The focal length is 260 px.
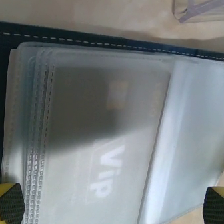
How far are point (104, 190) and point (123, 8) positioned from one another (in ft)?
0.249

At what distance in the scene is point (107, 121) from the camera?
0.338 ft

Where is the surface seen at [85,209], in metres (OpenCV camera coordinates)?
(-0.011, 0.041, 0.113)

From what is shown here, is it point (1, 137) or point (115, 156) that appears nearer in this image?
point (1, 137)

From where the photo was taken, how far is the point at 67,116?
94 mm

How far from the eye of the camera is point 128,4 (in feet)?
0.338

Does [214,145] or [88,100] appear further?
[214,145]

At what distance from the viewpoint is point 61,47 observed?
9.0 centimetres

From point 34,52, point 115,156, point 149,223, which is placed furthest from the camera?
point 149,223

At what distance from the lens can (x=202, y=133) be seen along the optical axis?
13.7 centimetres

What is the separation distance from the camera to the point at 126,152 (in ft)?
0.376

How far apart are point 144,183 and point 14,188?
0.210 feet

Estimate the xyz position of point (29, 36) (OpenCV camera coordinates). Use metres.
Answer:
(-0.027, -0.025, 0.084)

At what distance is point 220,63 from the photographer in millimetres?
127

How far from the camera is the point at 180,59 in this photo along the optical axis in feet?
0.381

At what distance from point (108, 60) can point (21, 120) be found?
37mm

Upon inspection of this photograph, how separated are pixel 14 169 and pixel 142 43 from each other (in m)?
0.072

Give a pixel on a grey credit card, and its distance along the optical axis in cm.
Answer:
[103, 133], 10.4 cm
